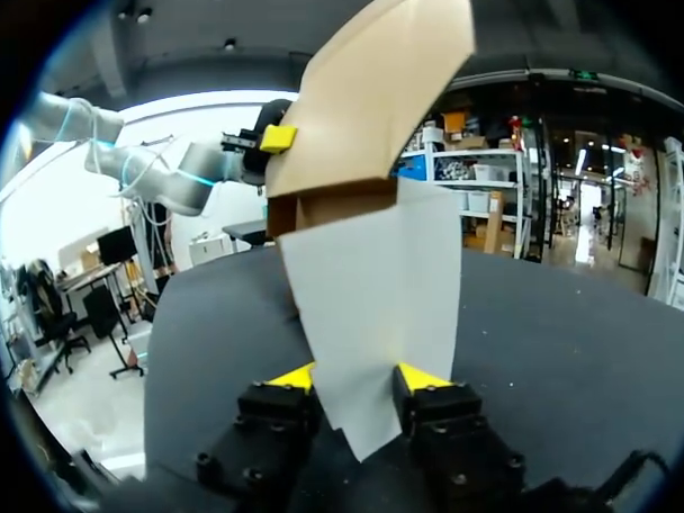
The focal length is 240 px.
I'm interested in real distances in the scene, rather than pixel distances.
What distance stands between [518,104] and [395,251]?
12.125 feet

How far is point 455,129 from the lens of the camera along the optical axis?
228.9 cm

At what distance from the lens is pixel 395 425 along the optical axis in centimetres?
11.0

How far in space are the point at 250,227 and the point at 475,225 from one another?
2.40 metres

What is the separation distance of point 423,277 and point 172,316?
0.39 metres

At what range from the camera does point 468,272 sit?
0.39 meters

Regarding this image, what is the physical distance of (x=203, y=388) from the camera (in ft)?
0.53

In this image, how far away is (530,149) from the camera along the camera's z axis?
1.92m

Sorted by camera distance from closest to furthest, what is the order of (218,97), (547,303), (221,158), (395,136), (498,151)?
(395,136), (547,303), (221,158), (498,151), (218,97)

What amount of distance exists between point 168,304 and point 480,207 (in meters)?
2.72

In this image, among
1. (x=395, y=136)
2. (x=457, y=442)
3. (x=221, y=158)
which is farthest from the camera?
(x=221, y=158)

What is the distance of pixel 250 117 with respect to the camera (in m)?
2.75

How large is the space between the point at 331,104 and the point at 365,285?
121 millimetres

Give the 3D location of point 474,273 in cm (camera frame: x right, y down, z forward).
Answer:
(24.1, 2.9, 38.2)

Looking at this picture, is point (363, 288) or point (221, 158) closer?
point (363, 288)

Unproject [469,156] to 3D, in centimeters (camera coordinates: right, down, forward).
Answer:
(146.8, -120.5, 230.2)

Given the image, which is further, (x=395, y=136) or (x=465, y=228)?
(x=465, y=228)

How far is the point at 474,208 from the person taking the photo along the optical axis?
7.605ft

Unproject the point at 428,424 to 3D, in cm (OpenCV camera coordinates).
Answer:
(2.8, 5.5, 5.9)

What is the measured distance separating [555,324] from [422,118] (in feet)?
0.94

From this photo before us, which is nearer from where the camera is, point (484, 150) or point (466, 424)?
point (466, 424)

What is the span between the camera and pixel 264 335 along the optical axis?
250 millimetres

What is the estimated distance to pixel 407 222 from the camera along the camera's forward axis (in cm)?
9.0
